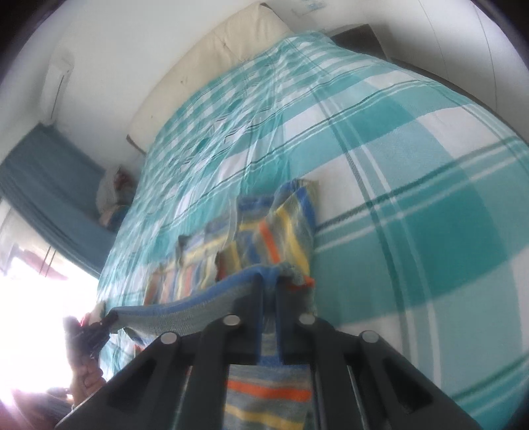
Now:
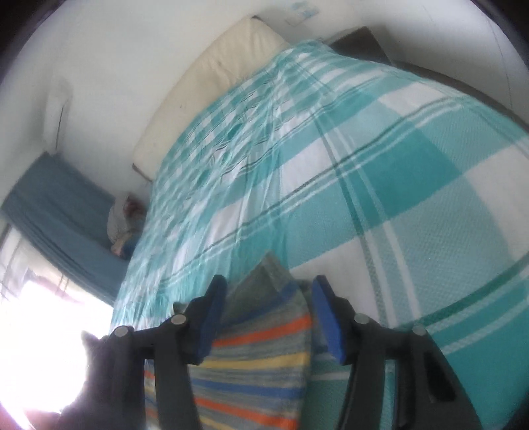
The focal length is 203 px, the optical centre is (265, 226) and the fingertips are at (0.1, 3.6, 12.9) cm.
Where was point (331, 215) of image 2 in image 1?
[325, 145]
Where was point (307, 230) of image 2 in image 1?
[307, 156]
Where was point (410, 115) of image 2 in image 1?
[385, 89]
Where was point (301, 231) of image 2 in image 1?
[302, 157]
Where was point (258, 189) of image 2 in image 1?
[264, 139]
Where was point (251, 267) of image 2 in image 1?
[259, 187]
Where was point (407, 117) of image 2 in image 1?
[382, 90]
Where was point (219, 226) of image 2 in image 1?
[227, 169]
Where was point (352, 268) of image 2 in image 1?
[340, 171]
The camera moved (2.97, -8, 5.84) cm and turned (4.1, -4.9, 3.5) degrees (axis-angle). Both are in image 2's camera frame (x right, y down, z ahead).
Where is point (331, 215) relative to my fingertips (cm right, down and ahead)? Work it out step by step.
Match in image 1: (325, 145)
Lens distortion: too large to triangulate
Depth by eye ≈ 17.4 cm
Right of the camera ≈ 5.9 cm
Down from the camera ≈ -0.9 cm
From the fingertips = (right, down, depth) − fingertips = (5.9, -0.9, 17.4) − (0.1, 3.6, 12.9) = (5.8, -4.5, 4.5) cm
Between the fingers? no
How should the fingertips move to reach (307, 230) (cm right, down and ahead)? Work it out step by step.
Match in image 1: (307, 156)
Lens distortion: too large to triangulate
Depth by eye ≈ 18.7 cm
Right of the camera = (x − centre x) × depth ÷ focal length = (307 − 265) × 18.7 ÷ 203 = 3.9 cm
Down from the camera = (y − centre y) × depth ÷ focal length = (230 − 226) × 18.7 ÷ 203 = 0.4 cm
From the fingertips = (right, down, depth) − fingertips = (3.9, 0.4, 18.7) − (0.1, 3.6, 12.9) = (3.8, -3.2, 5.8) cm
Between the fingers? no
